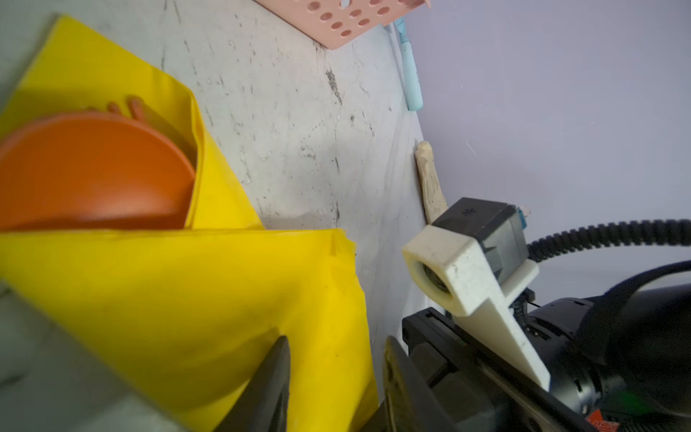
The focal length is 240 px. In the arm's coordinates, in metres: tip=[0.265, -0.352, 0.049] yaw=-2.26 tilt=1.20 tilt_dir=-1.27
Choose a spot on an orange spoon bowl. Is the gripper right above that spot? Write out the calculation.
Orange spoon bowl: at (93, 172)
Spot straight below the gripper: (297, 351)
Gap right in the picture ~ -0.080 m
Gap up in the picture ~ 0.040 m
Picture right, in the arm's axes = (cos(yaw), sin(yaw)) = (cos(-2.26), sin(-2.26)) = (-0.636, -0.772)
Picture up, in the arm's axes = (-sin(yaw), cos(yaw)) = (0.772, -0.636)
Move = gap right * picture right + gap up * picture up = -0.080 * (-0.636, -0.772) + 0.040 * (0.772, -0.636) = (0.082, 0.036) m
New position = tip + move = (0.265, -0.352) + (0.082, 0.036) = (0.347, -0.316) m
Length of the move = sqrt(0.082**2 + 0.036**2) = 0.090 m
Lined up (within 0.02 m)? 0.090 >= 0.02, so no
